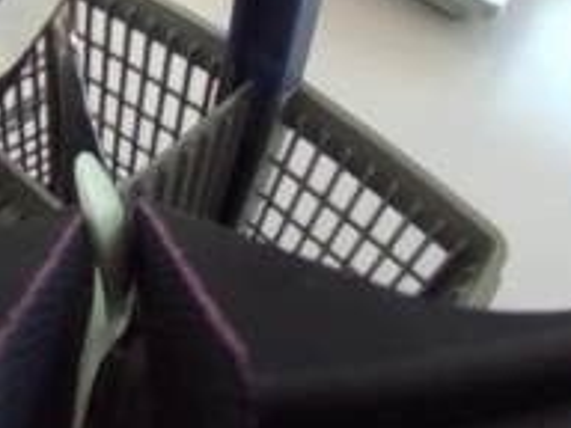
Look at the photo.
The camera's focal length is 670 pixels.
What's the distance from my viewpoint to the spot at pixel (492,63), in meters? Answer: 0.381 m from the camera.
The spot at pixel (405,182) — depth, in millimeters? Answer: Somewhere near 156 mm.
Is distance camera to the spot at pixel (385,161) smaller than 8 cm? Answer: no
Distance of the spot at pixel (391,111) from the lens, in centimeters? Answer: I'd say 33.8 cm.
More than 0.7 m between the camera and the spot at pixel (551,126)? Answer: no
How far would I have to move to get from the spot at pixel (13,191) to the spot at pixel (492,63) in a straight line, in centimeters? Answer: My estimate is 31.5 cm.
